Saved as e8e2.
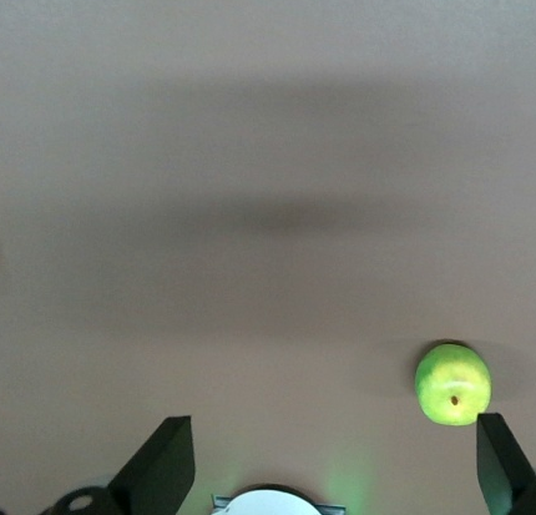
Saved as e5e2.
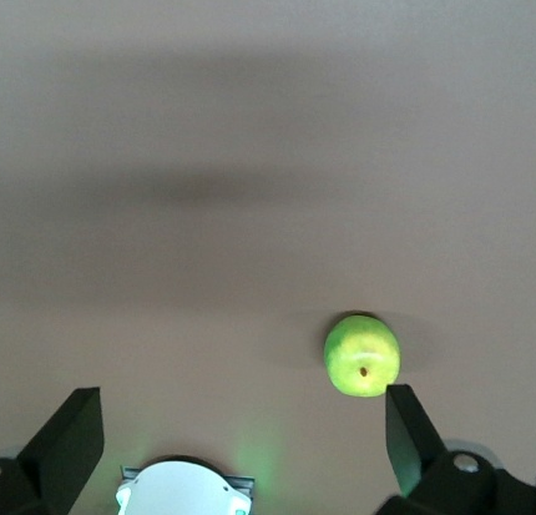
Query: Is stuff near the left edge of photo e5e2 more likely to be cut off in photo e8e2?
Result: No
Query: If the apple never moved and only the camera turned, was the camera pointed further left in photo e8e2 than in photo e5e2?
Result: Yes
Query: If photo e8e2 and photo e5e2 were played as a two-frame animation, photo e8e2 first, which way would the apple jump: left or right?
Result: Left
